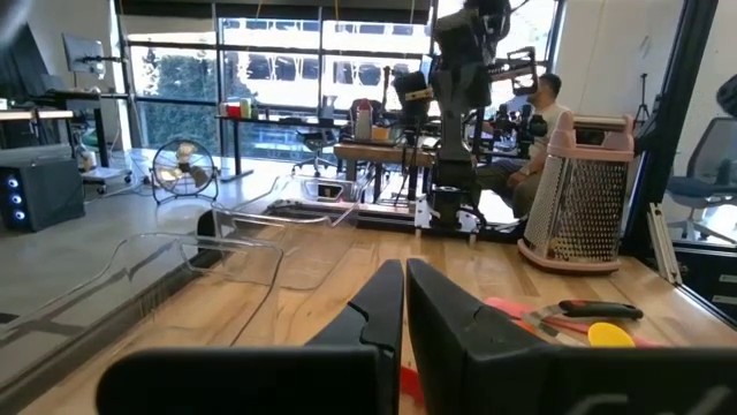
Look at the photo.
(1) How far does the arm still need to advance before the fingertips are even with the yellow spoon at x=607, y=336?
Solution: About 23.0 centimetres.
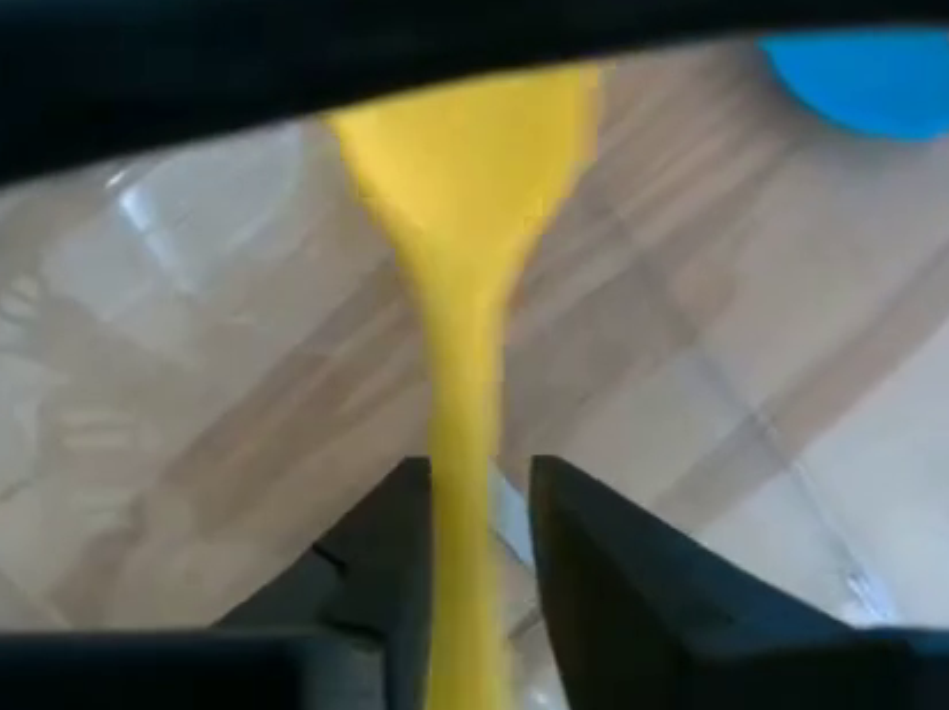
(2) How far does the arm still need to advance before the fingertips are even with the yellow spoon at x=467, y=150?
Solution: About 3.8 centimetres.
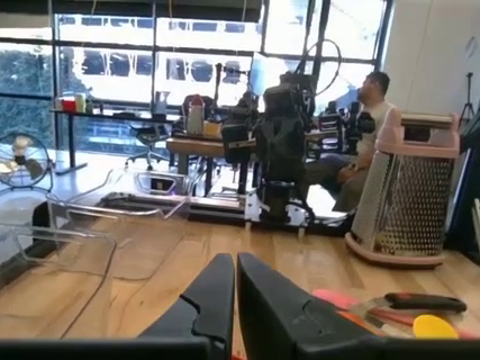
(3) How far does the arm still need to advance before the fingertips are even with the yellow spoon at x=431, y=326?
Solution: About 23.2 centimetres.
